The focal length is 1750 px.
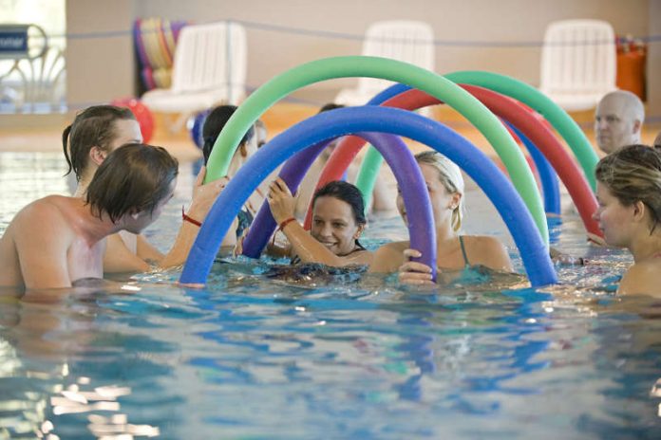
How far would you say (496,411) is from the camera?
16.6 ft

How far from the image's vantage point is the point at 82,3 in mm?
27360

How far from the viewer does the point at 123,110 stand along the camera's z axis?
822 centimetres

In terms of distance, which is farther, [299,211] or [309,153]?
[299,211]

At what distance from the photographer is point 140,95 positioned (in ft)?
90.5

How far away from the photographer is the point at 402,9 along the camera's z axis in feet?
90.4

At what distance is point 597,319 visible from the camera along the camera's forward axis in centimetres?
671

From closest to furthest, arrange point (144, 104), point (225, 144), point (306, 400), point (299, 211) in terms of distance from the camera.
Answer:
point (306, 400), point (225, 144), point (299, 211), point (144, 104)

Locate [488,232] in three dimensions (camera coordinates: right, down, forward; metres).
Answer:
(1.10, 0.09, 12.14)

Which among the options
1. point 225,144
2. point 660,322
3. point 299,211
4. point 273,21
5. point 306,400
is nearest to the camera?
point 306,400

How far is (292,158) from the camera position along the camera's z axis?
9274mm

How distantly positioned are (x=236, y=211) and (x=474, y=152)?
1.02 metres

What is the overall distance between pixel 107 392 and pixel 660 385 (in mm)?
1718

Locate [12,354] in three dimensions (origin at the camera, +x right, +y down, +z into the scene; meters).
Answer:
(-1.09, 0.46, 6.02)

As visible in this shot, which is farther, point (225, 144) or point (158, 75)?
point (158, 75)

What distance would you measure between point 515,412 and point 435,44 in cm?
2247

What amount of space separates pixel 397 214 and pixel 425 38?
37.8 feet

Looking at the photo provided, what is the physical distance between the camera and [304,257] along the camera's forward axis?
8.46 metres

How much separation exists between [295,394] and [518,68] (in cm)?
2185

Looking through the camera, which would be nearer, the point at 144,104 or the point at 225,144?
the point at 225,144

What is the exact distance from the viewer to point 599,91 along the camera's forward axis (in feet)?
73.6

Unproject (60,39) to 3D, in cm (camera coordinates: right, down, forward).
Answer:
(-443, -297, 2871)

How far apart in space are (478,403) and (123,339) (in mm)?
1670
